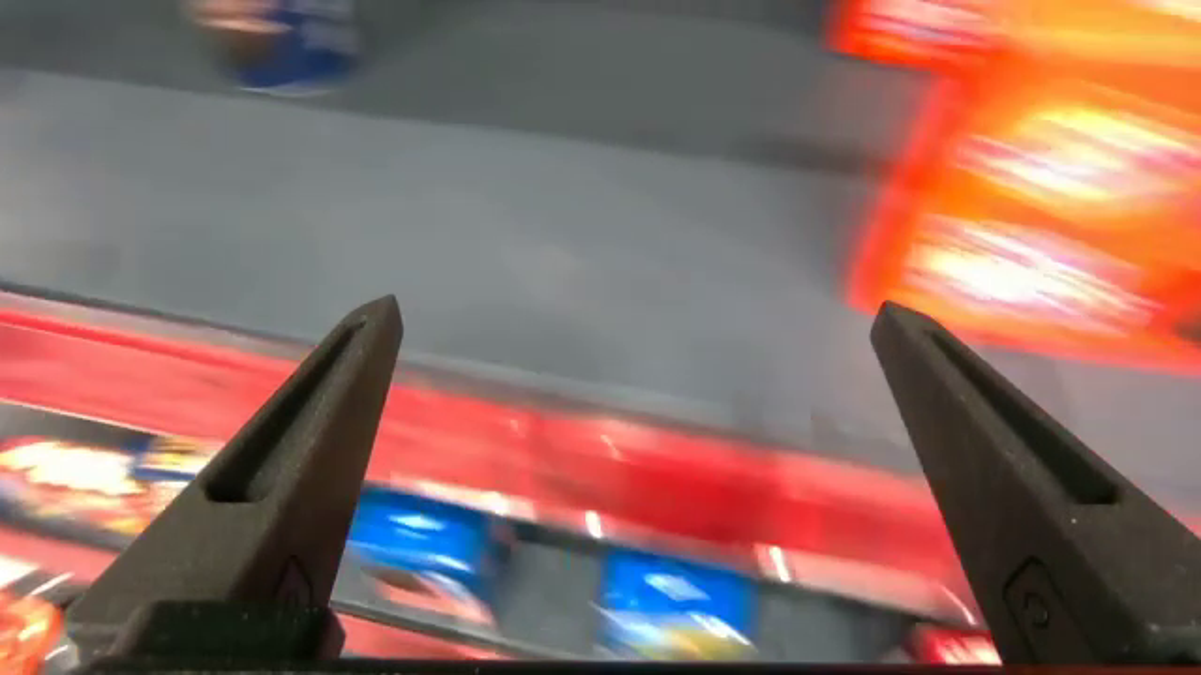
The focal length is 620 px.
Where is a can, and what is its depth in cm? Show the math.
Location: (286, 40)
Edges: (214, 46), (359, 46)
Apparent size = 359 − 214 = 145 px
Real size ≈ 7.4 cm
Depth = focal length × real size / apparent size = 620 × 7.4 / 145 = 31.6 cm
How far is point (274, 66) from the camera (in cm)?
31.6
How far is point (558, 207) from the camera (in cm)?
26.8
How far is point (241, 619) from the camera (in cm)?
6.0
